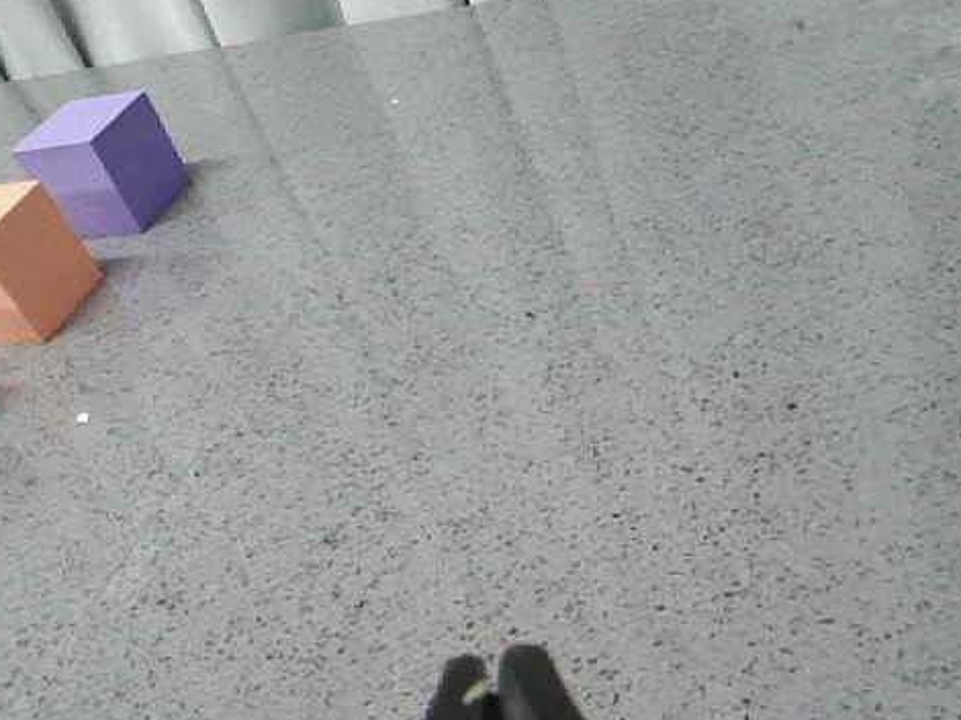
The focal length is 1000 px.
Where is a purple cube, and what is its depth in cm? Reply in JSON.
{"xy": [105, 158], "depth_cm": 56.6}
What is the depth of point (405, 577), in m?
0.34
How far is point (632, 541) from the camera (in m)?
0.32
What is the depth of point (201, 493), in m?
0.40
